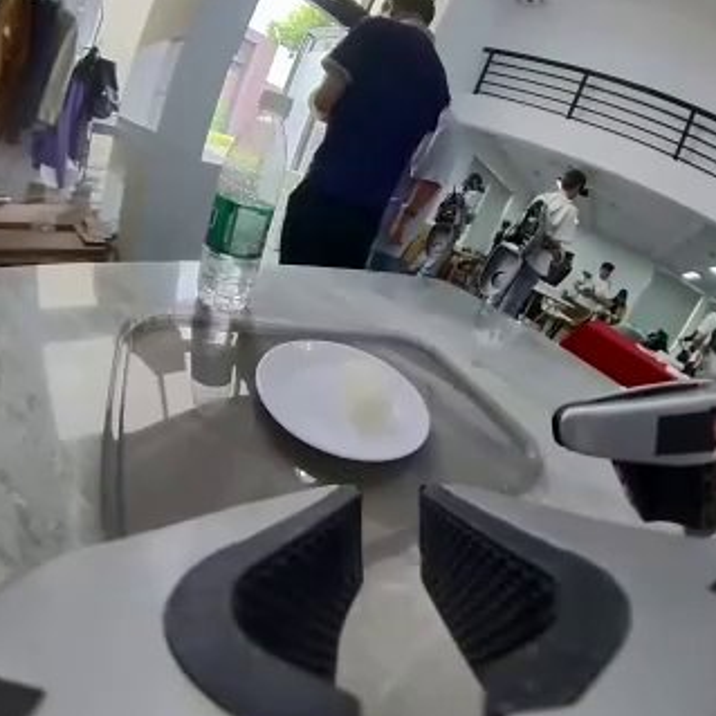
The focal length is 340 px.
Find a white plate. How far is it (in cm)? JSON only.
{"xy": [333, 396], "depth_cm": 29.4}
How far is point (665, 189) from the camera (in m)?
3.26
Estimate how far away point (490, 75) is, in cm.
440.2
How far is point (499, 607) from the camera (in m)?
0.06
